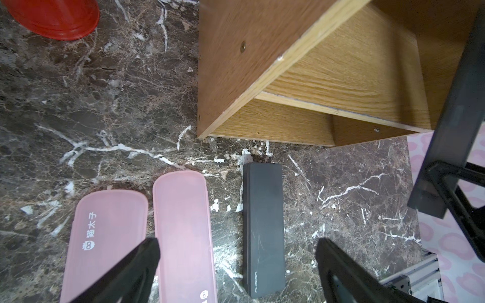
Which way is the pink cases at pixel [183, 222] from the gripper, left or right?

Left.

Along the approach direction, how far must the gripper still advance to reach the pink cases at pixel [183, 222] in inches?

4.1 inches.

